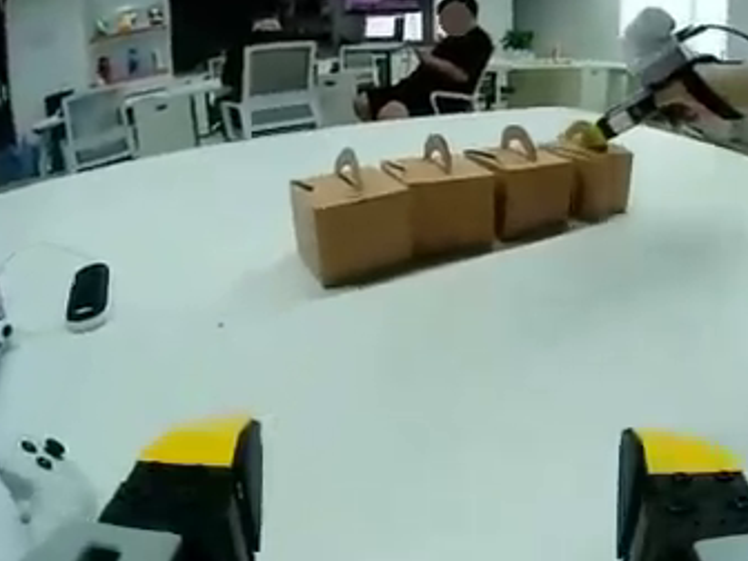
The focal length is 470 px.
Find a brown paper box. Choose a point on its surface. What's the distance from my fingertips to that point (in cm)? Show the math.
Where the fingertips would meet: at (419, 397), depth ~ 12.4 cm
Brown paper box: at (535, 179), depth ~ 51.3 cm
Ahead = object depth - fingertip depth = 51.3 - 12.4 = 38.9 cm
Right of the fingertips ~ 12.1 cm
Down from the fingertips ~ -9.2 cm
Distance = sqrt(ahead**2 + right**2 + down**2) = sqrt(38.9**2 + 12.1**2 + (-9.2)**2) = 41.8 cm
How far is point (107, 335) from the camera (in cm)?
34.1
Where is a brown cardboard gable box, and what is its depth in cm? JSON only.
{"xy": [352, 210], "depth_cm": 41.8}
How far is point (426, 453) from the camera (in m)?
0.252
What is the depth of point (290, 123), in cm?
269.5
